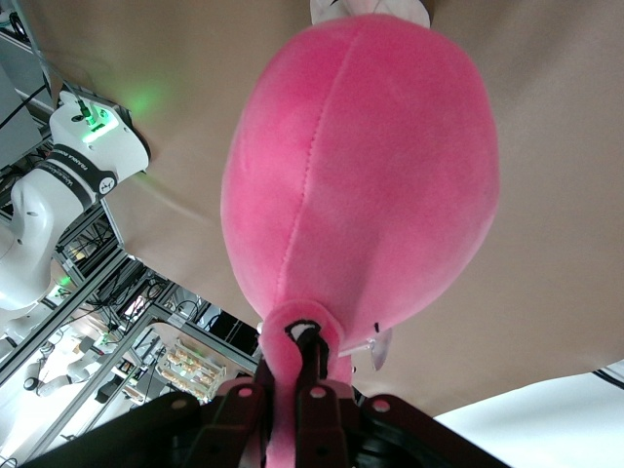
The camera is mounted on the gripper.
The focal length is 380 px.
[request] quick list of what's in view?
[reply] A pink plush toy, black gripper fingers, a tan surface, white robot arms, metal framing and cables.
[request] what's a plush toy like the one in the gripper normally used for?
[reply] playing with or cuddling
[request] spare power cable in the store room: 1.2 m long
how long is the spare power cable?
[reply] 1.2 m
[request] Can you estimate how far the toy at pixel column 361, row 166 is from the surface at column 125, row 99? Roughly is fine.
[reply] 72cm
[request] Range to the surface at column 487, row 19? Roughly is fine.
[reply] 35cm
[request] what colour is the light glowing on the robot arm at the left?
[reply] green
